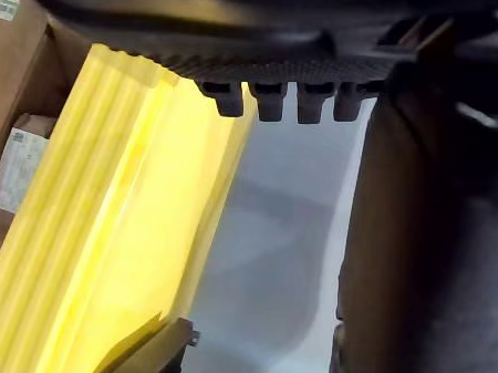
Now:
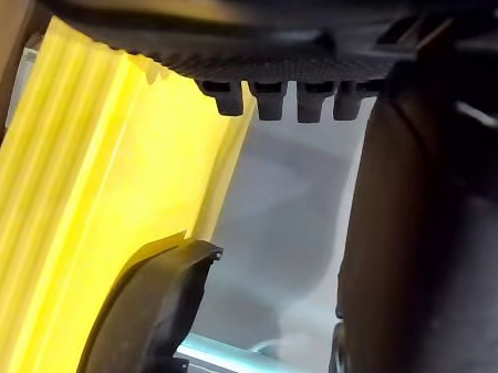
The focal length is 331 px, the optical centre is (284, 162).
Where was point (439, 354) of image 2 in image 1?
on the gripper
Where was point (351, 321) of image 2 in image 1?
on the gripper
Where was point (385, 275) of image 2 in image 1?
on the gripper
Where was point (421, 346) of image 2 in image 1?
on the gripper
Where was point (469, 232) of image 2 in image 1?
on the gripper
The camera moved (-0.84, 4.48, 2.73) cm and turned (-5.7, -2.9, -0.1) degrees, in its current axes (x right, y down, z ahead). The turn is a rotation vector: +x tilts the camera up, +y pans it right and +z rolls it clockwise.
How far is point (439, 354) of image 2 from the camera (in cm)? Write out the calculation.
Match in image 1: it moves with the camera, so can't triangulate
Depth ≈ 5.2 cm
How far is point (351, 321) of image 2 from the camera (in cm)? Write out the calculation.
Match in image 1: it moves with the camera, so can't triangulate
Depth ≈ 6.8 cm
